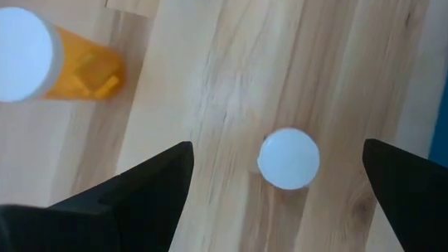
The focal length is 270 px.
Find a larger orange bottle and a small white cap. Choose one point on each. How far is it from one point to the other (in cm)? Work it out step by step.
Larger orange bottle: pixel (34, 58), depth ≈ 11.8 cm
Small white cap: pixel (289, 159), depth ≈ 11.0 cm
Gap in the image plane ≈ 12.0 cm
Depth gap = 11.8 - 11.0 = 0.8 cm
Distance = √(gap in the image plane² + depth gap²) = √(12.0² + 0.8²) = 12.0 cm
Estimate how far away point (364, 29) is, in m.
0.17
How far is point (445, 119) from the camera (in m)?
0.16
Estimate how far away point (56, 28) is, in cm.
13.0
